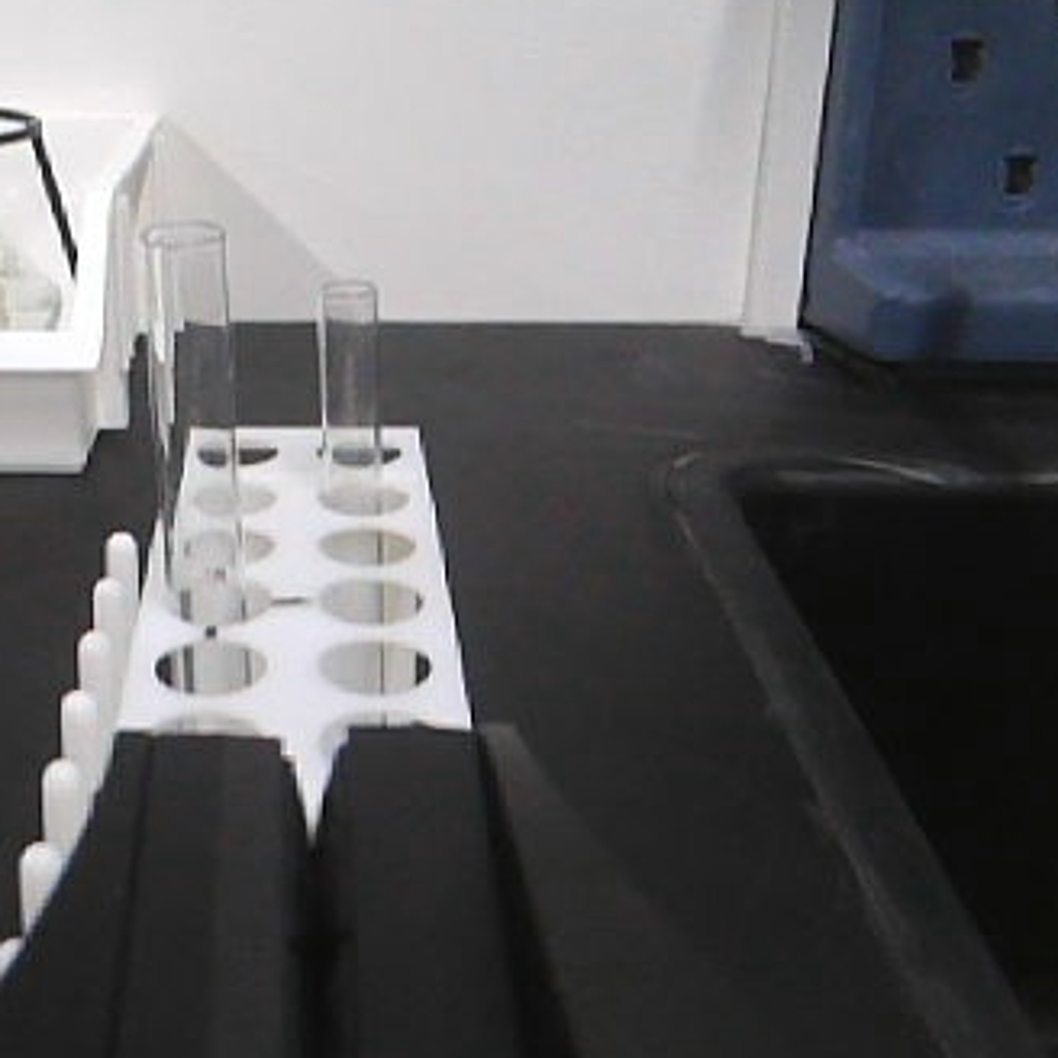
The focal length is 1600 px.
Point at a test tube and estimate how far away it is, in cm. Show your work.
Location: (188, 253)
Endpoints: (185, 223), (202, 622)
Size in the image = √((202 − 185)² + (622 − 223)²) = 399 px
True size ≈ 8.6 cm
Distance = focal length × true size ÷ size in the image = 1600 × 8.6 ÷ 399 = 34.5 cm
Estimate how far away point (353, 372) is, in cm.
39.2
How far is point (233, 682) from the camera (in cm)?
32.7
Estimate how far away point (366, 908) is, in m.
0.094
